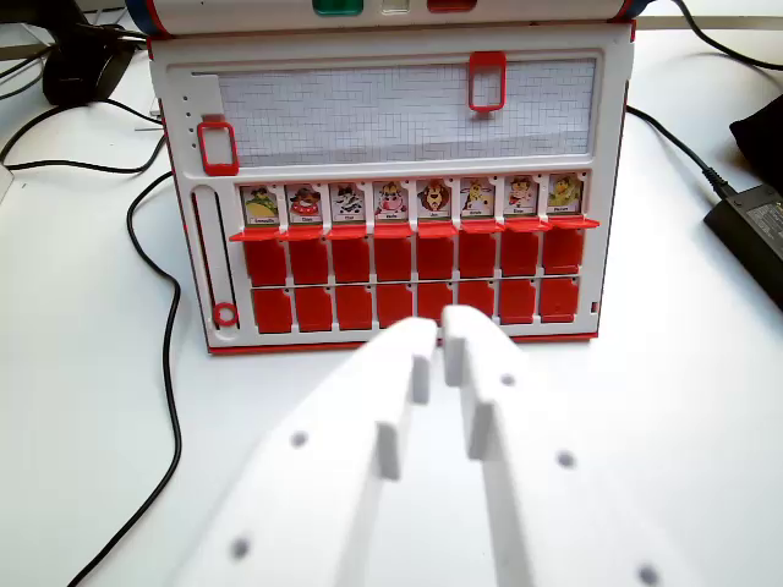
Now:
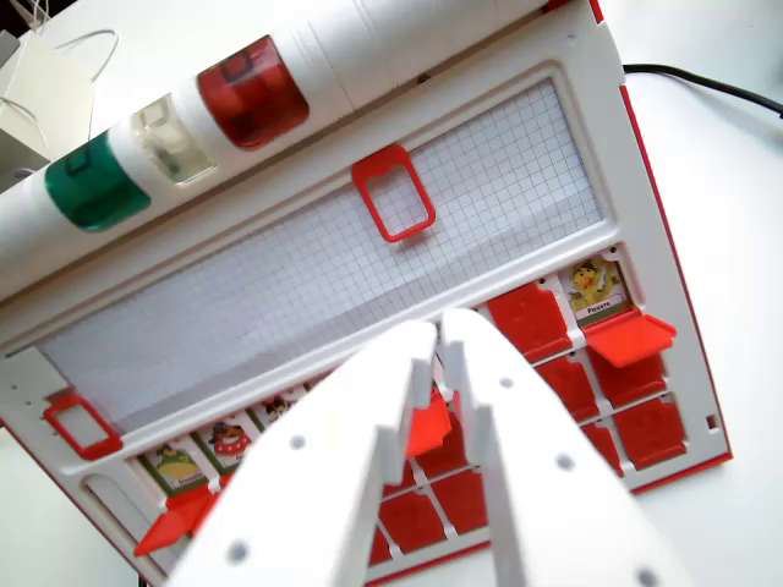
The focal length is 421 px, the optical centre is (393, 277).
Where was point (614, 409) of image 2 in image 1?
[544, 275]
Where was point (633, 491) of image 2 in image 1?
[531, 336]
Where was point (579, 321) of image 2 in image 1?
[547, 212]
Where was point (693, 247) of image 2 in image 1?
[619, 226]
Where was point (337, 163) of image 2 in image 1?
[466, 46]
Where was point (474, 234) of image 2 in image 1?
[517, 128]
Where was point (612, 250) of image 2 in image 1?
[583, 173]
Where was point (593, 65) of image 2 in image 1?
[619, 61]
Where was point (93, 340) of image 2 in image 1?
[258, 90]
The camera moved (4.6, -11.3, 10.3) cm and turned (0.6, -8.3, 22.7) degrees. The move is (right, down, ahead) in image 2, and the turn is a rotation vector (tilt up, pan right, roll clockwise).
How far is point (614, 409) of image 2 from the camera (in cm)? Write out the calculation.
Same point in image 1: (544, 275)
Lens distortion: small
With the camera's turn undone = (544, 275) rotated by (-0.6, 8.3, -22.7) degrees = (603, 205)
Shift in y = 205 − 409 = -204 px
Pixels from centre = 205 − 277 = -72 px
Depth = (focal length × move down − pixels from centre × move ahead) ÷ shift = (421 × (-11.3) − (-72) × 10.3) ÷ (-204) = (-4757.3 − (-741.6)) ÷ (-204) = -4015.7 ÷ (-204) = 19.7 cm
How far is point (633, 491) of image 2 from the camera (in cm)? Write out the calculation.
Same point in image 1: (531, 336)
Lens distortion: small
With the camera's turn undone = (531, 336) rotated by (-0.6, 8.3, -22.7) degrees = (615, 270)
Shift in y = 270 − 491 = -221 px
Pixels from centre = 270 − 277 = -7 px
Depth = (focal length × move down − pixels from centre × move ahead) ÷ shift = (421 × (-11.3) − (-7) × 10.3) ÷ (-221) = (-4757.3 − (-72.1)) ÷ (-221) = -4685.2 ÷ (-221) = 21.2 cm
